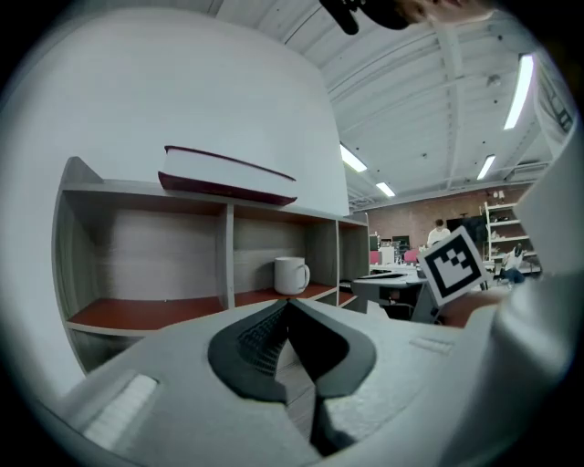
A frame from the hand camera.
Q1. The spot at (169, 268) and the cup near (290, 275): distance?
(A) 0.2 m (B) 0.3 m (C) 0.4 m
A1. (B) 0.3 m

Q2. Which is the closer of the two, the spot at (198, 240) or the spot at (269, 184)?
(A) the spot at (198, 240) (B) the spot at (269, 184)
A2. (B) the spot at (269, 184)

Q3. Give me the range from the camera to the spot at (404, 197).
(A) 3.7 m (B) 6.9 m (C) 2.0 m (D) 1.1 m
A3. (A) 3.7 m

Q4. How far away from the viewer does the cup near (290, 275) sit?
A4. 0.3 m

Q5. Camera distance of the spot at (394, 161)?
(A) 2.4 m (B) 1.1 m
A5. (A) 2.4 m

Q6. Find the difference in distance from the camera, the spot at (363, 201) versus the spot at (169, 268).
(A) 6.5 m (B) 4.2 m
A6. (B) 4.2 m

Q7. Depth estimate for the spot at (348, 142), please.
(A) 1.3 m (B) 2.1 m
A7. (B) 2.1 m

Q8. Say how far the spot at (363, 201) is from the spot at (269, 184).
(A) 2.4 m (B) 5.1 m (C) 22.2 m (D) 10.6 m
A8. (B) 5.1 m

